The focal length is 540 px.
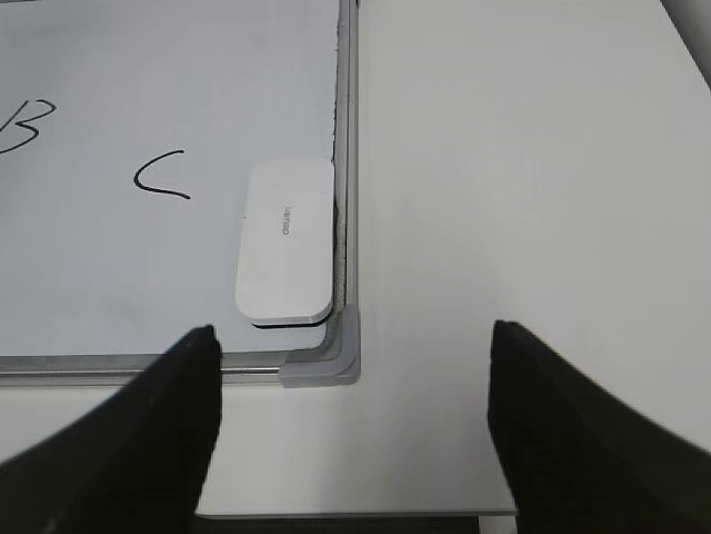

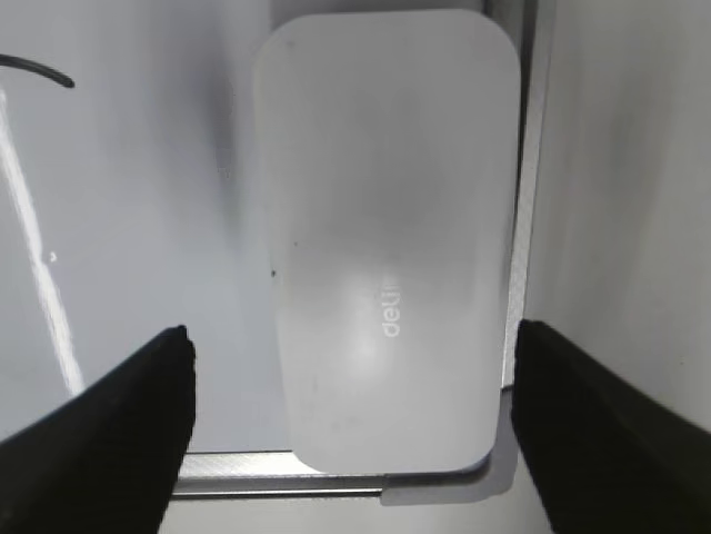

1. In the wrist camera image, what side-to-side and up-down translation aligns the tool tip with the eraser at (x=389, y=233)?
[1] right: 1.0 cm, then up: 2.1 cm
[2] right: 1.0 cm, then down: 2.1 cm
[1] right: 1.0 cm, then up: 2.1 cm
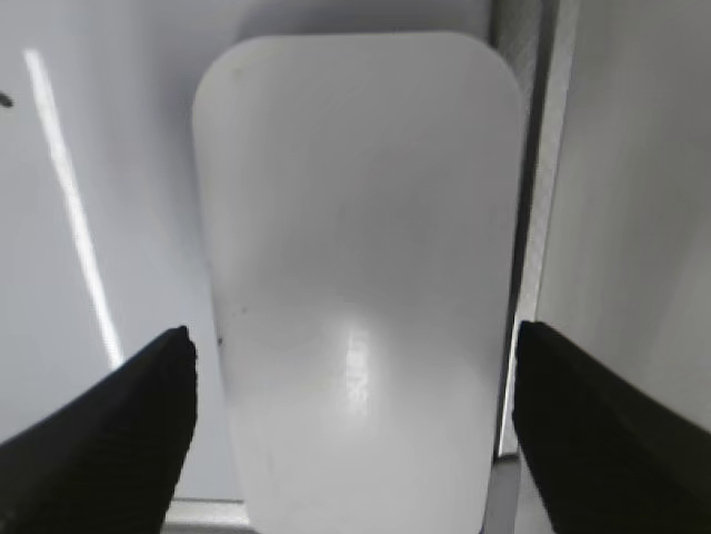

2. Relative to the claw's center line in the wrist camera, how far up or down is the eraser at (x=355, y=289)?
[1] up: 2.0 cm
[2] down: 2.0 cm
[1] up: 2.0 cm
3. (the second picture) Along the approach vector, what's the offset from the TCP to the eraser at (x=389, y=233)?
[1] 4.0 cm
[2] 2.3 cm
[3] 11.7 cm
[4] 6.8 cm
[2] 2.3 cm
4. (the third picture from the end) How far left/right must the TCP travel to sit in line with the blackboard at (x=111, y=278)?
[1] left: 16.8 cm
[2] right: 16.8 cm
[1] left: 16.8 cm
